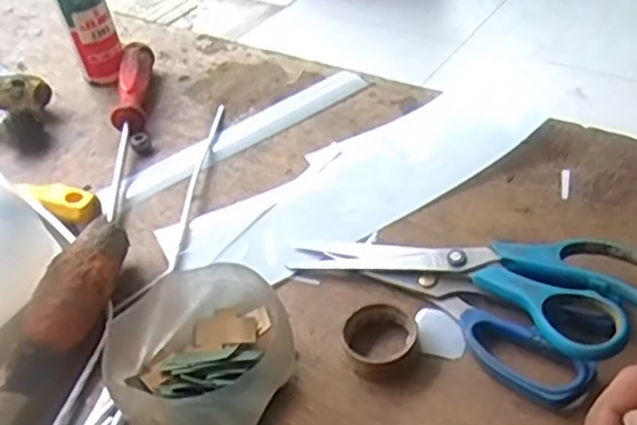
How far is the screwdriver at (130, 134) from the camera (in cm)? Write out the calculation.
Edges: (138, 41), (115, 224)
Actual span across the view ≈ 14.8 cm
Span in the image = √((138 − 115)² + (224 − 41)²) = 184 px
Focal length ≈ 720 px
Distance from the camera = focal length × actual span / span in the image = 720 × 14.8 / 184 = 57.9 cm
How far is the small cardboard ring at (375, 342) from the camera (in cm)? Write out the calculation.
Edges: (380, 303), (380, 381)
Actual span across the view ≈ 4.3 cm
Span in the image = 381 − 303 = 78 px
Distance from the camera = focal length × actual span / span in the image = 720 × 4.3 / 78 = 39.7 cm
